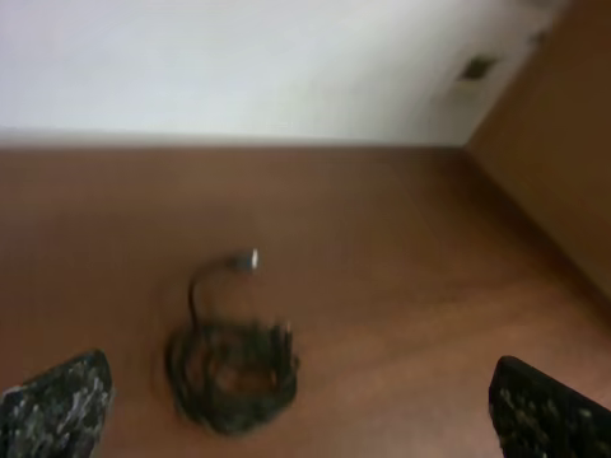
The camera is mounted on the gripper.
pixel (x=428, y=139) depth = 1052 millimetres
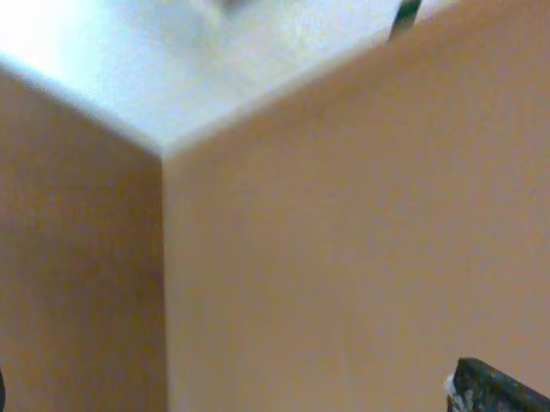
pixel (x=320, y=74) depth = 468 millimetres
